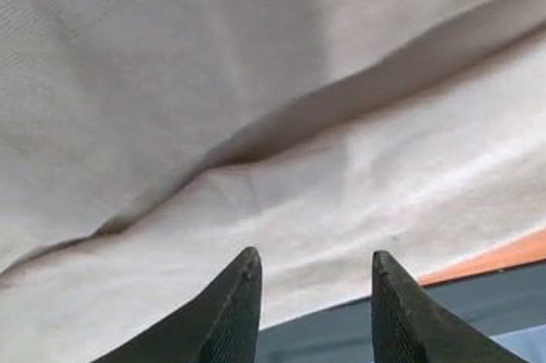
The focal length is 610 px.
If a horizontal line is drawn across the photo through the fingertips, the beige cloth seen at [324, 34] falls above it.
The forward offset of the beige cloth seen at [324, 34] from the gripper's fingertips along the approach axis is 0.5cm.
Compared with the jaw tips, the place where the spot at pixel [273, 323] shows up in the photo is lower.
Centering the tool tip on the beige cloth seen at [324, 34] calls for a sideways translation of 0.2cm to the right.
